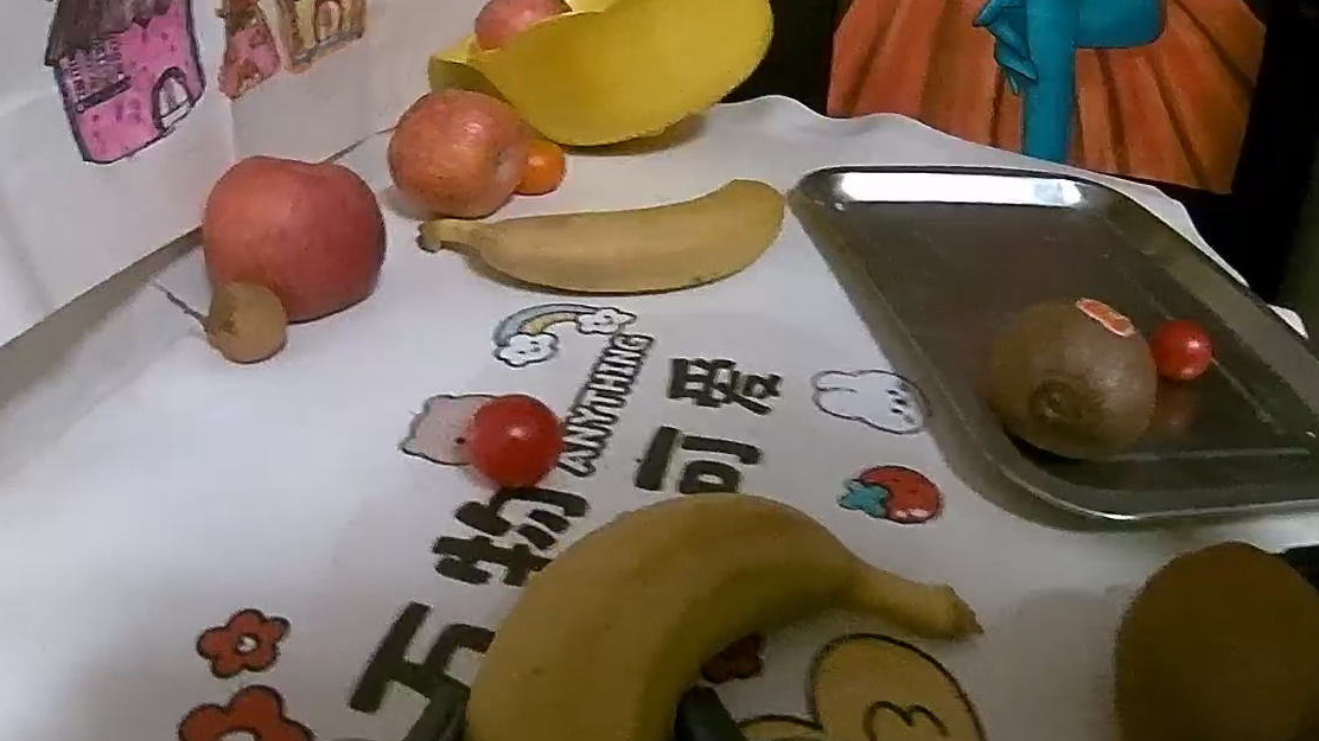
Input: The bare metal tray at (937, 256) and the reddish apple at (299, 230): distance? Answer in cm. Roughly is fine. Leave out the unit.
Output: 28
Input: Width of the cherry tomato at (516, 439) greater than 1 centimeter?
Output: yes
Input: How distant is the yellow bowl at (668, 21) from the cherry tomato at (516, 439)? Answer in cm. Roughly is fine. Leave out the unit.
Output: 31
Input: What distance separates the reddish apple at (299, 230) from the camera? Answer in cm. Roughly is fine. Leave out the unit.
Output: 30
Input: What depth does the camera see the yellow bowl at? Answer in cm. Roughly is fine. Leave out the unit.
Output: 41
